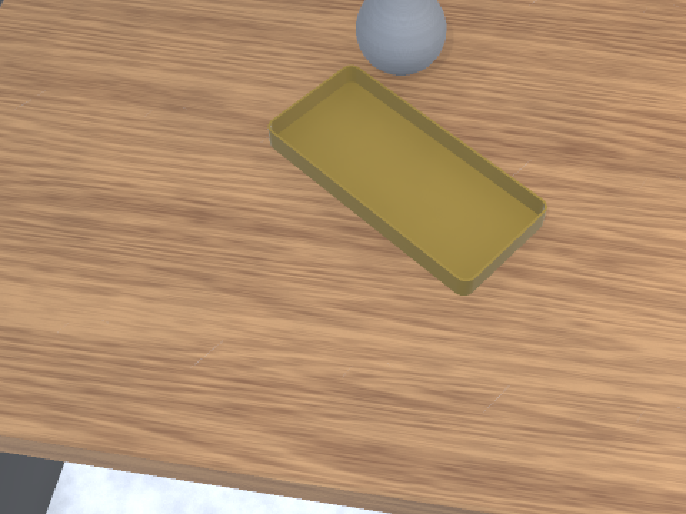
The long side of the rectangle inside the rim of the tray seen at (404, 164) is 6.5 in.
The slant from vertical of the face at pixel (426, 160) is 90°.
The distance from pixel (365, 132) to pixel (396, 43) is 2.3 in.
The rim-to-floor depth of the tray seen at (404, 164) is 0.6 in.
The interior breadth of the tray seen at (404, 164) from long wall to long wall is 3.0 in.
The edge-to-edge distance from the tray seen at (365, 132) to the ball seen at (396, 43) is 0.3 in.
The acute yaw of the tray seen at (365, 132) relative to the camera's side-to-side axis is 45°.
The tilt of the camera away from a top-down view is 33°.
